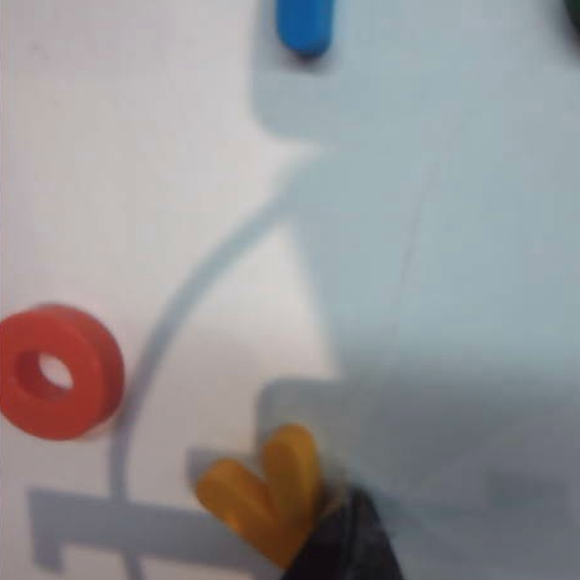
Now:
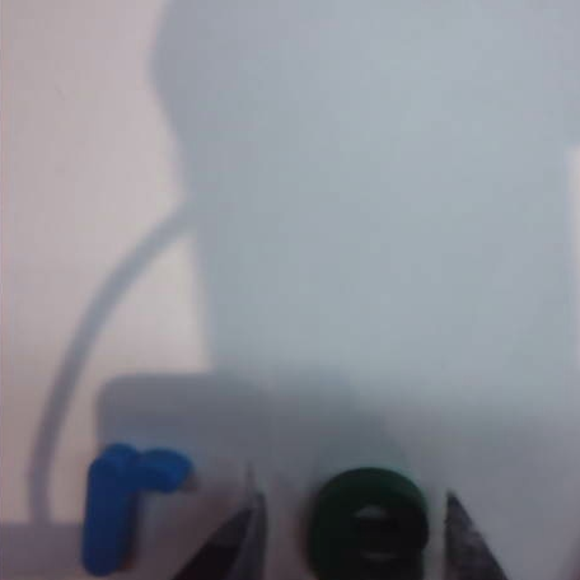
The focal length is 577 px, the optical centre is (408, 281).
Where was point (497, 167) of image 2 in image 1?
out of view
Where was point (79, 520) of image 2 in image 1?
[262, 8]
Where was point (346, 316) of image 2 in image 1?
out of view
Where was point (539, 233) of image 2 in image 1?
out of view
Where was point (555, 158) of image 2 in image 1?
out of view
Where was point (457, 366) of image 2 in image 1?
out of view
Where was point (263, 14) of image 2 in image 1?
out of view
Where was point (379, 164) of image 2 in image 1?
out of view
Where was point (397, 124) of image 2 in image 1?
out of view
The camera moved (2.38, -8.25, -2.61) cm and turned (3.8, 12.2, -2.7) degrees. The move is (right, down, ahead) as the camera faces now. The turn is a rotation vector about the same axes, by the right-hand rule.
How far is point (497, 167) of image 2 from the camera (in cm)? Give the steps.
In image 1: out of view, so can't triangulate
Depth ≈ 10.5 cm
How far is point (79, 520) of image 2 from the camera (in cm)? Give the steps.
In image 1: (262, 8)
Lens distortion: small
Without the rotation = (262, 8) rotated by (-3.8, -12.2, 2.7) degrees = (142, 25)
Shift in y = 25 - 520 = -495 px
Pixels from centre = 25 - 281 = -256 px
Depth = (focal length × move down - pixels from centre × move ahead) / shift = (577 × (-8.25) - (-256) × (-2.61)) / (-495) = (-4760.25 - 668.16) / (-495) = -5428.41 / (-495) = 11.0 cm
